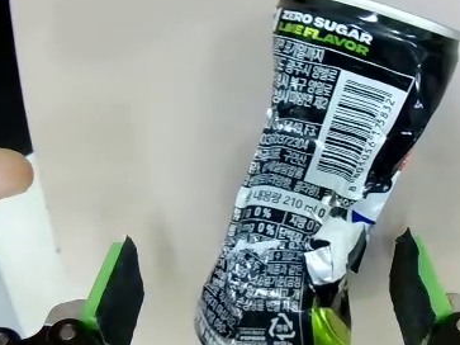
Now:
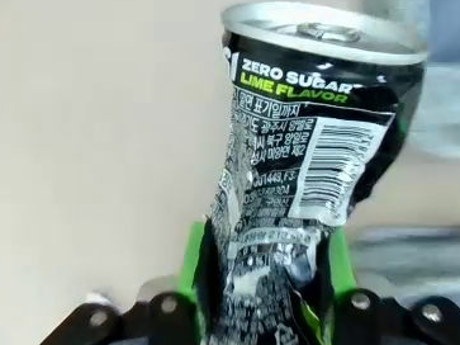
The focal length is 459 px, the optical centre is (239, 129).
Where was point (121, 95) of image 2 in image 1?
hidden
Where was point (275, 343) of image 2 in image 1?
moved
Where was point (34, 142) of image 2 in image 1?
[192, 213]
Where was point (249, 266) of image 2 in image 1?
moved
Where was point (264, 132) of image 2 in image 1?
moved
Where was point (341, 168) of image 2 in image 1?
moved
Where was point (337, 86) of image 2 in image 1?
moved
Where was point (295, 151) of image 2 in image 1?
moved
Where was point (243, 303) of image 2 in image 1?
moved
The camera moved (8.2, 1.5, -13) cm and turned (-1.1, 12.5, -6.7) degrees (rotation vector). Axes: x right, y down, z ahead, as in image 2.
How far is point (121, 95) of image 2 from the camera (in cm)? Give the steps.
In image 1: hidden, so can't triangulate
Estimated depth ≈ 28.2 cm
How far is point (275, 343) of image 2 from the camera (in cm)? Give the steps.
In image 1: it moved, so can't triangulate
Estimated depth ≈ 12.9 cm
